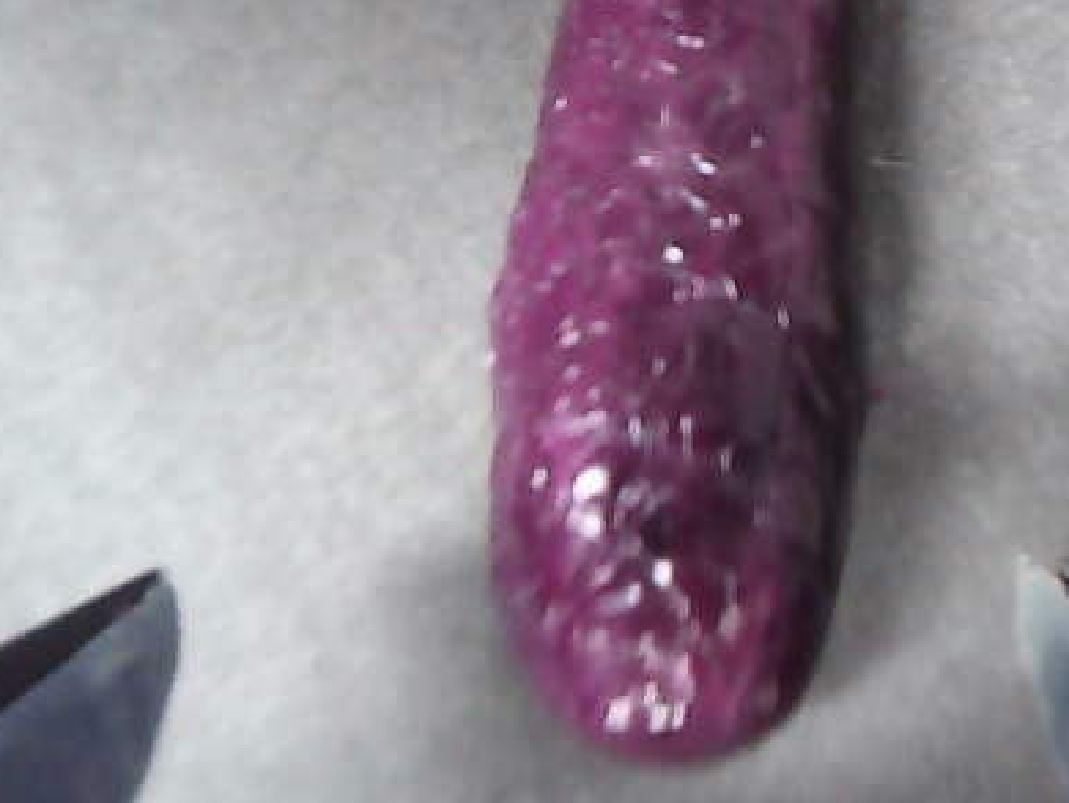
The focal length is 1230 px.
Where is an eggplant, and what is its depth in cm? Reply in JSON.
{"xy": [678, 393], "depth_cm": 13.3}
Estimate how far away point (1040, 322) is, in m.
0.16
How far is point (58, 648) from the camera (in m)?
0.11
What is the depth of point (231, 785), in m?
0.16
